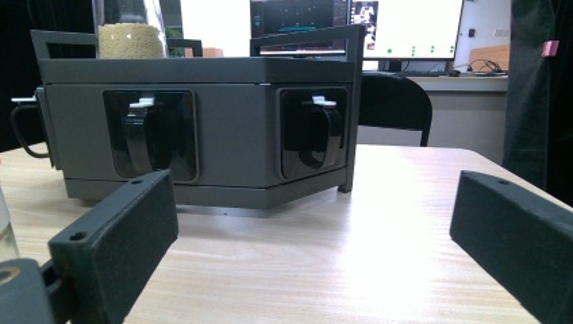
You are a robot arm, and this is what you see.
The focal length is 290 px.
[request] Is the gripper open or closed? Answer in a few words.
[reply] The gripper is open
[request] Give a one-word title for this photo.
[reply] Workspace
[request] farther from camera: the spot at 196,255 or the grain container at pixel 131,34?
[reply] grain container at pixel 131,34
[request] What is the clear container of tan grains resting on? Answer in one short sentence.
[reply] It is resting on top of the dark grey angular stand.
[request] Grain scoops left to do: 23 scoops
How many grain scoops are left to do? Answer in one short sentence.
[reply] There are 23 scoops left to do.
